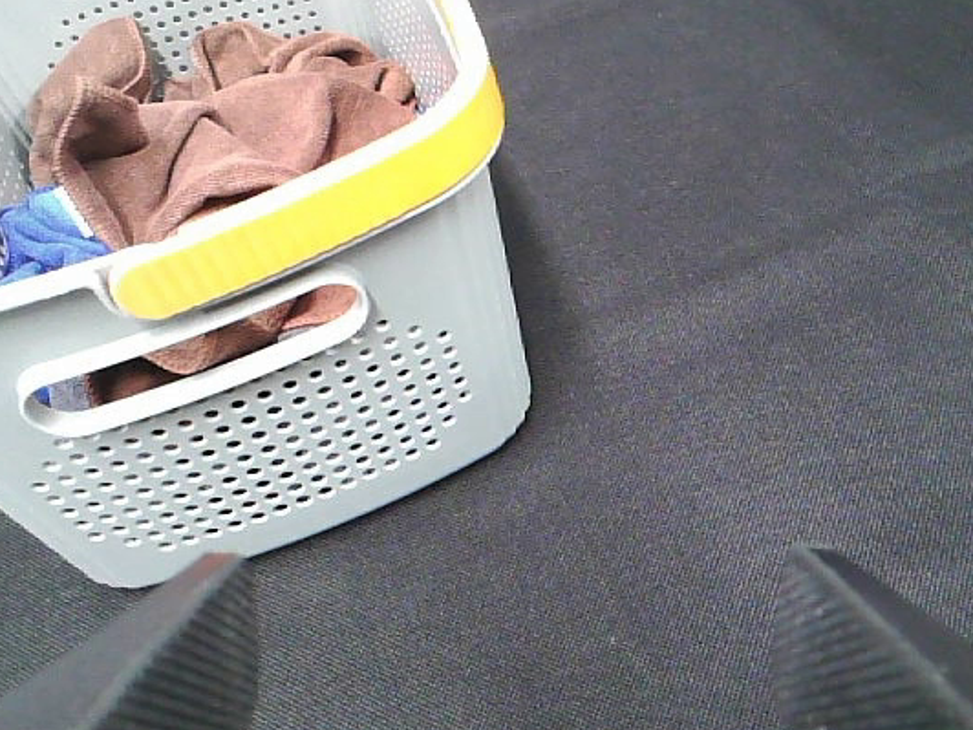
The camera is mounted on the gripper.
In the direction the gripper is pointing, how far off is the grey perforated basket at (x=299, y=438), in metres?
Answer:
Approx. 0.235 metres
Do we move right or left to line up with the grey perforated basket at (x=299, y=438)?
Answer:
Left
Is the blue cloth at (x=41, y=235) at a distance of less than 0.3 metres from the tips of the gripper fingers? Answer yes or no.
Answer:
No
